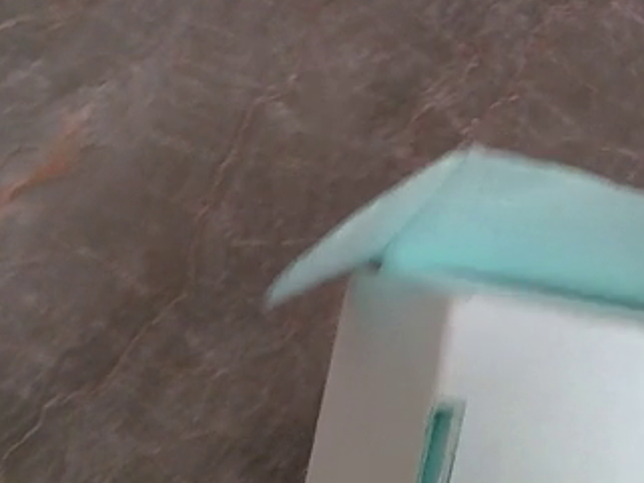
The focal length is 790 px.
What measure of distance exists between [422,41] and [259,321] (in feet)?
0.44

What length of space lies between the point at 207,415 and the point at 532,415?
0.350ft

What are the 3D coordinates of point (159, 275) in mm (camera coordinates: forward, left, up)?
(227, 45, -10)

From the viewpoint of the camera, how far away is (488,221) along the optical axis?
0.16 metres

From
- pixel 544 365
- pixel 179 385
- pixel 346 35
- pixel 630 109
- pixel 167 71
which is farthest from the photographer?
pixel 630 109

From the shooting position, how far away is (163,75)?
260 millimetres

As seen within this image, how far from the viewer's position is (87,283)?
0.725ft

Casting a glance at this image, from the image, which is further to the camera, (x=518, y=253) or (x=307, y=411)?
(x=307, y=411)

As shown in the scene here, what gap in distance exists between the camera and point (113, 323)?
0.22m

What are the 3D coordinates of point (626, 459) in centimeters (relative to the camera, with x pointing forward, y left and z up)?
(13.6, -5.5, -4.0)

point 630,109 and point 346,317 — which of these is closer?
point 346,317

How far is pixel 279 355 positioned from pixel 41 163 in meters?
0.09

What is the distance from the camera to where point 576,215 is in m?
0.16

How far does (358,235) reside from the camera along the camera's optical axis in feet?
0.49

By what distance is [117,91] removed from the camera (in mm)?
253

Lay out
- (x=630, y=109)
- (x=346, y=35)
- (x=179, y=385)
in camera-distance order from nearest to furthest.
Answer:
(x=179, y=385), (x=346, y=35), (x=630, y=109)

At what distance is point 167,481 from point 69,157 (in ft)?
0.33

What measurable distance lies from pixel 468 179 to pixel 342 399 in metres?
0.05

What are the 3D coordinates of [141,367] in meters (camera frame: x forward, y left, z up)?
(0.213, 0.048, -0.034)

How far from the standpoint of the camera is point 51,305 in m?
0.22

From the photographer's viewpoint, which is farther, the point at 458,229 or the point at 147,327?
the point at 147,327

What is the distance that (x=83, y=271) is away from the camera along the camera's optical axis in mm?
222

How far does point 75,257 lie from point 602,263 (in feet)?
0.46
